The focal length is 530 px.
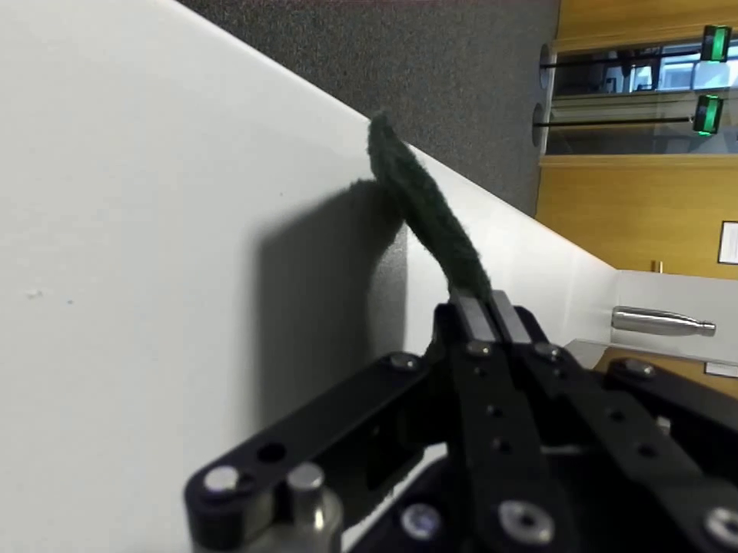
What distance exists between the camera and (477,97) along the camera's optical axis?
10.183ft

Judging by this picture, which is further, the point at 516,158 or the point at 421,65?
the point at 516,158

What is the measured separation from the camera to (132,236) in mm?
133

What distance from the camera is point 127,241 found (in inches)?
5.21

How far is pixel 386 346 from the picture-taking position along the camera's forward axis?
0.269m

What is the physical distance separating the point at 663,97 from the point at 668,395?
196.69 inches

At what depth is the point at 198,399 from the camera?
0.521 feet

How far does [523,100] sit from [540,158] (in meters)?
0.810

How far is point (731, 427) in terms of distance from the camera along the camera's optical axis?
10.1 cm

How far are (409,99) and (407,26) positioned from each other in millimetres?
296

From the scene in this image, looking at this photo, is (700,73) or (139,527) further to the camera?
(700,73)

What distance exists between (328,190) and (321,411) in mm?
122

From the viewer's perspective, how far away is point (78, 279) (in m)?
0.122

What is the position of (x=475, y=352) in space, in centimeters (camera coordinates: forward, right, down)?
(12.4, 2.5, 1.8)

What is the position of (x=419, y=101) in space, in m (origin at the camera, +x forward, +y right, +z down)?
(2.403, 0.229, -0.798)

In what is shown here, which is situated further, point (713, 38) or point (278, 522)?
point (713, 38)

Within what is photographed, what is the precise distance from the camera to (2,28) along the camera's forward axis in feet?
0.337

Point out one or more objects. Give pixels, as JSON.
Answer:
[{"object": "black cloth", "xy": [429, 211]}]
